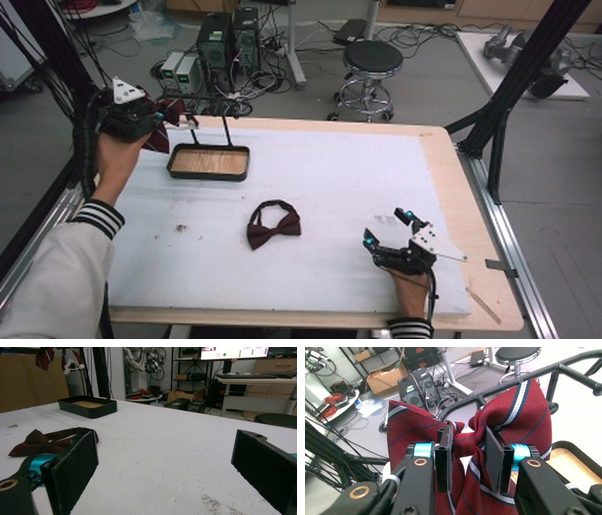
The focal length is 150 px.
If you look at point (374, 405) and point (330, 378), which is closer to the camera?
point (374, 405)

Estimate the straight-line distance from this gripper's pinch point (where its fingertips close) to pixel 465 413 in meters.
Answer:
1.419

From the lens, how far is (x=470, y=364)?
2081 millimetres

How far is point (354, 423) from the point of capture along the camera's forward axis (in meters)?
1.998

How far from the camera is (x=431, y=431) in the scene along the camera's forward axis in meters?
0.103

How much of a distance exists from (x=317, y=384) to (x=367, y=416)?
0.897m

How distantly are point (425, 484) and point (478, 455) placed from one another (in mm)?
48

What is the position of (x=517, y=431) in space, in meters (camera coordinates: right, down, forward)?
(0.038, 0.000, 0.091)

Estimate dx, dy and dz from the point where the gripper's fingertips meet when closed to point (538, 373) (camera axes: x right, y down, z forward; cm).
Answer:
(8.0, -6.8, 4.6)

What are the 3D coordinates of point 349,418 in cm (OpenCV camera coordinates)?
(-147.2, -17.3, 213.3)

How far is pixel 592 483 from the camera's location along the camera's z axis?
0.231 metres

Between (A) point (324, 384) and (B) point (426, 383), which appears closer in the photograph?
(B) point (426, 383)

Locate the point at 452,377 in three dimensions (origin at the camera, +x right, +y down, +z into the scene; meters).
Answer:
(-0.014, -0.616, 1.747)

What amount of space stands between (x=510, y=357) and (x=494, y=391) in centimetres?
110.3

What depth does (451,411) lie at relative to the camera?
15.8cm

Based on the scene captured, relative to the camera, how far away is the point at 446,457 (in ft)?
0.250

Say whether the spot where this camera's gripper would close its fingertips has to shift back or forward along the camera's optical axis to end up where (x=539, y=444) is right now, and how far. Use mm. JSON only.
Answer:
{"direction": "back", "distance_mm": 21}

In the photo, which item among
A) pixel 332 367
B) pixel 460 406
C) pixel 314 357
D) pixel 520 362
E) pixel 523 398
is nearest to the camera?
pixel 523 398

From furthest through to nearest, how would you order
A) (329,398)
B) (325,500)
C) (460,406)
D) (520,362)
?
(329,398), (325,500), (520,362), (460,406)

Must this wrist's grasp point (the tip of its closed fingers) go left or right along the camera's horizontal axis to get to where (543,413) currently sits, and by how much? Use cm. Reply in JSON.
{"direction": "right", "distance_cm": 4.3}

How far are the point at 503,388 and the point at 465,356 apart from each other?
246.4cm

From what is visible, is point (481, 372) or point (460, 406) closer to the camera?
point (460, 406)

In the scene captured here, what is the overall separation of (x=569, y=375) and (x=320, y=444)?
1114mm

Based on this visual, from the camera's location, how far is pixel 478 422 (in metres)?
0.099

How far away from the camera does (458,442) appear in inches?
3.89

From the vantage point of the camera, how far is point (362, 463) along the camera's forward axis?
3.345ft

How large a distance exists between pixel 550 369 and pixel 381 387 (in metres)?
2.381
